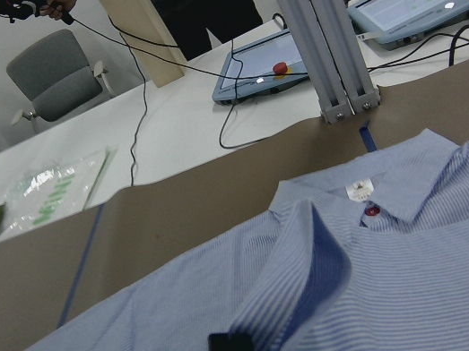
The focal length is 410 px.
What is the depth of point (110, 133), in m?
1.13
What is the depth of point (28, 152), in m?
1.36
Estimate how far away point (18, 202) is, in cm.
108.1
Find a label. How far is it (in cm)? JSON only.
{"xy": [359, 192], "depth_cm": 42.4}
